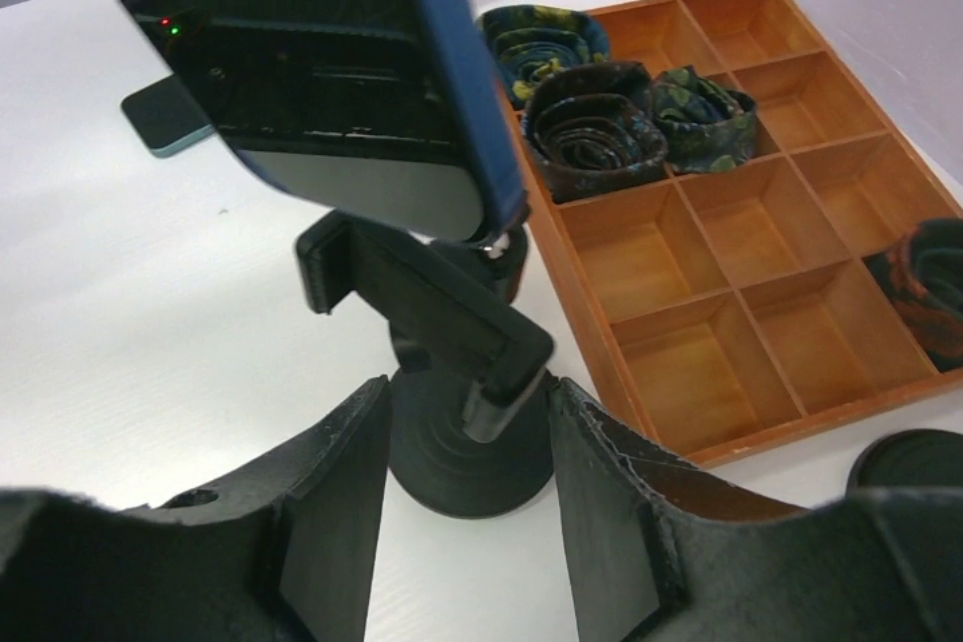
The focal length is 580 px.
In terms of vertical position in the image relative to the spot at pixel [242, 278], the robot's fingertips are further down.
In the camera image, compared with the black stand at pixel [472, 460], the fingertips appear higher.
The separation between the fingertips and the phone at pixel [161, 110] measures 43 centimeters.
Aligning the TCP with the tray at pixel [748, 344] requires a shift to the right.
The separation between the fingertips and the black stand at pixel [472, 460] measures 19 centimeters.
